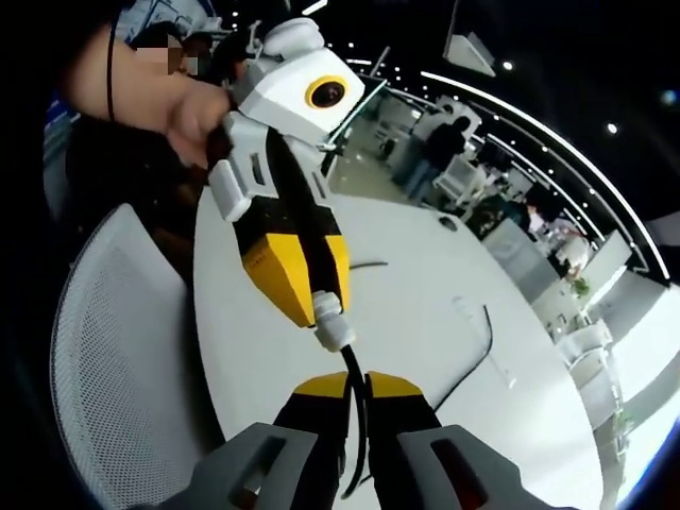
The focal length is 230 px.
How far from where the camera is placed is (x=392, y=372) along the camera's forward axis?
1.118 feet

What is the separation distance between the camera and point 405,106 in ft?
12.351

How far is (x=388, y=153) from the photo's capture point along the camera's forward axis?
4071mm

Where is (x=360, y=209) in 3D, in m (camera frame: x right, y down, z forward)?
(0.031, -0.170, 0.686)

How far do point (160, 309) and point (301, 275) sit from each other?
0.916ft

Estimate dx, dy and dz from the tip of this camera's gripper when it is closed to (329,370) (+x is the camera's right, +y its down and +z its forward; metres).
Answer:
(-0.035, 0.094, 0.178)

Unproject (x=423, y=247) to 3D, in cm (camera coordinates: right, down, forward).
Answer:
(23.2, -5.6, 69.2)

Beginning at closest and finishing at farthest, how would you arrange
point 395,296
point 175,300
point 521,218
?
point 175,300 < point 395,296 < point 521,218

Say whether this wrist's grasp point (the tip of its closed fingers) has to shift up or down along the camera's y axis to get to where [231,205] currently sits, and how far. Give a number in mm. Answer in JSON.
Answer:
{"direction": "up", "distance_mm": 89}

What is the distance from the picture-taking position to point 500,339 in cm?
53.4

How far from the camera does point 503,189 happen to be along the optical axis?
3067 mm

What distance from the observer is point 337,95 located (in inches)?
4.30

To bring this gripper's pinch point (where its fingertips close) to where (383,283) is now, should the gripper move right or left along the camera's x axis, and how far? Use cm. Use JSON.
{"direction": "right", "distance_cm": 6.7}

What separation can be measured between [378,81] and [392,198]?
2670 millimetres

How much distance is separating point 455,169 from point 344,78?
3.043 meters

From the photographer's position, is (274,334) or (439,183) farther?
(439,183)

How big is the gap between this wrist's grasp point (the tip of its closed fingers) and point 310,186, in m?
0.118

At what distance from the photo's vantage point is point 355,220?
0.625 metres

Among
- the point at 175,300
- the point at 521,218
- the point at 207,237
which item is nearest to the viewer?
the point at 175,300

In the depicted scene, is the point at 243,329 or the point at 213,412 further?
the point at 243,329

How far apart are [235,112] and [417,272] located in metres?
0.550

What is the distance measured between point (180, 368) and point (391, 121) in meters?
5.025

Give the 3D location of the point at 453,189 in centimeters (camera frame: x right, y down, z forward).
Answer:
(134.9, -98.6, 263.4)

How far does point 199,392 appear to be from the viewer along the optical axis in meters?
0.209

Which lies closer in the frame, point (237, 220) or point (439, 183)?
point (237, 220)

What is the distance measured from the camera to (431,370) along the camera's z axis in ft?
1.222

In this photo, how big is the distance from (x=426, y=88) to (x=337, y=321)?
572.4 centimetres
